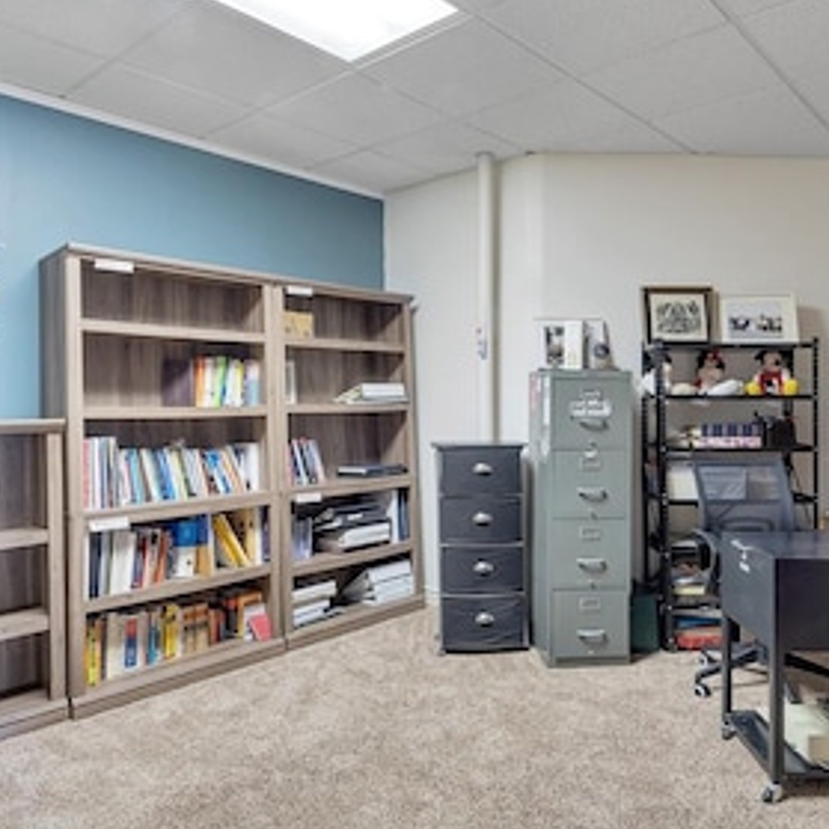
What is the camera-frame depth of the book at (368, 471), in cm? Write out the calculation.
Edge pixels: (336, 473), (408, 468)
Actual span across the line of sight ≈ 39.1 cm
Span in pixels = √((408 - 336)² + (473 - 468)²) = 72 px
Focal length ≈ 700 px
Distance = focal length · actual span / span in pixels = 700 · 39.1 / 72 = 380.1 cm
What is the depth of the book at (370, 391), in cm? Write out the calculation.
Edge pixels: (334, 399), (407, 396)
Actual span across the line of sight ≈ 39.7 cm
Span in pixels = √((407 - 334)² + (399 - 396)²) = 73 px
Distance = focal length · actual span / span in pixels = 700 · 39.7 / 73 = 380.7 cm
